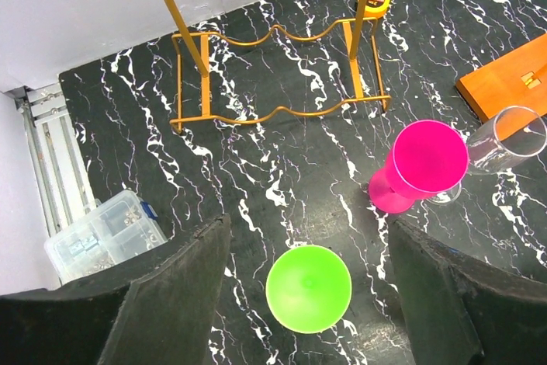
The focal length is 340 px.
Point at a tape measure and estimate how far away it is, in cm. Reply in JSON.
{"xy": [375, 13], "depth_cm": 58.8}
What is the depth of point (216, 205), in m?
0.512
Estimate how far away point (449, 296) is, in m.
0.084
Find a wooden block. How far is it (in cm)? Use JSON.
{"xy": [493, 89], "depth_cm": 54.6}
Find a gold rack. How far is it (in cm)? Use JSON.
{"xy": [351, 42], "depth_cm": 48.9}
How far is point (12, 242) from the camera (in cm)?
45.9
